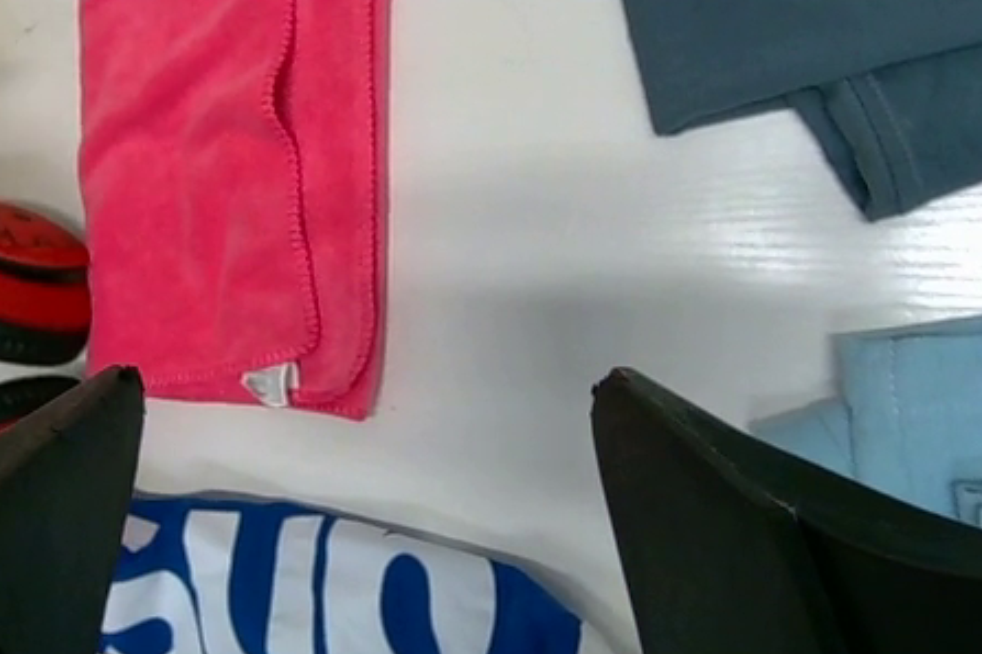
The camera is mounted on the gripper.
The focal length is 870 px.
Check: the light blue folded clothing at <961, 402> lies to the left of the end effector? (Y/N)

N.

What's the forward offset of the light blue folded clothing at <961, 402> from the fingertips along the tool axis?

Around 2.0 inches forward.

